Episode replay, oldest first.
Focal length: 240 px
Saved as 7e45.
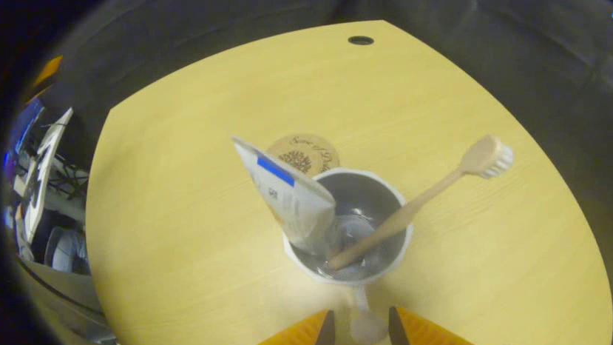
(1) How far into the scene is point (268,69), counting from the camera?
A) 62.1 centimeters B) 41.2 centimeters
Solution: B)
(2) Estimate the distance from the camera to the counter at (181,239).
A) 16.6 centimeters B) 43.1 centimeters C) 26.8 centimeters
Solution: C)
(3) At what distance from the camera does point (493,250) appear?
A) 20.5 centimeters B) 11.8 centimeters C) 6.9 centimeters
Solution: A)
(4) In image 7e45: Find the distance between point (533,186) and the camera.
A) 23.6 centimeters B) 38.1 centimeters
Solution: A)
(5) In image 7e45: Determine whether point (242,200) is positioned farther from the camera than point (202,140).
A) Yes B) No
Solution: B)
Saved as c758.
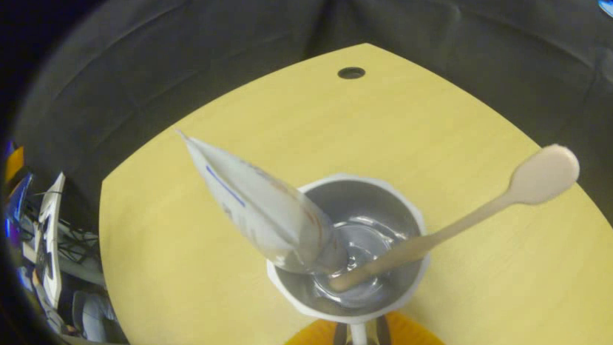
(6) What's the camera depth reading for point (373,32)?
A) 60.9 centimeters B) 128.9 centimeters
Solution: A)
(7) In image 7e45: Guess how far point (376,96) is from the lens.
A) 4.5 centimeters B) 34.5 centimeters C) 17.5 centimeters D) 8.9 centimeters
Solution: B)
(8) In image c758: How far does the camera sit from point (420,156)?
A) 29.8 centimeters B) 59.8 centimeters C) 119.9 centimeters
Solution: A)
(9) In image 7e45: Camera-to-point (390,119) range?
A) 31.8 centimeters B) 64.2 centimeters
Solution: A)
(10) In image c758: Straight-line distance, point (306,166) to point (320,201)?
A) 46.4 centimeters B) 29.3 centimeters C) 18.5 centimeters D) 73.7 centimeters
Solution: C)
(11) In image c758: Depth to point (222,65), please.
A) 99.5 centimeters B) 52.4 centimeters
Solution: A)
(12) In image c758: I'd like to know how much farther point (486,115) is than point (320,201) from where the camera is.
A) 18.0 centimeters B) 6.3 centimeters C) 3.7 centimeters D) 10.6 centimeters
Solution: A)
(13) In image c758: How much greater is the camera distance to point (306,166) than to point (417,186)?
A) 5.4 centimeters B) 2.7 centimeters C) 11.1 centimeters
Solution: A)
